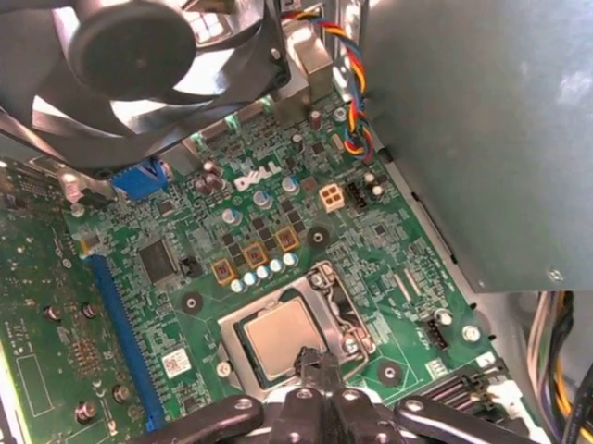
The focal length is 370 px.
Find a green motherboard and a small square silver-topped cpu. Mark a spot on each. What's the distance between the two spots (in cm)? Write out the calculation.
Green motherboard: at (190, 252), depth ≈ 20.2 cm
Small square silver-topped cpu: at (284, 328), depth ≈ 18.3 cm
Difference across the image ≈ 6.4 cm
Depth difference = 20.2 - 18.3 = 1.9 cm
Straight-line distance = sqrt(difference across the image^2 + depth difference^2) = sqrt(6.4^2 + 1.9^2) = 6.7 cm
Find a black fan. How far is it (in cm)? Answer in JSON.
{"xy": [77, 55], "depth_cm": 10.1}
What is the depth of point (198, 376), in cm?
18.9
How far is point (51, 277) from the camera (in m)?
0.162
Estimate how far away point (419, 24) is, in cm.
12.1
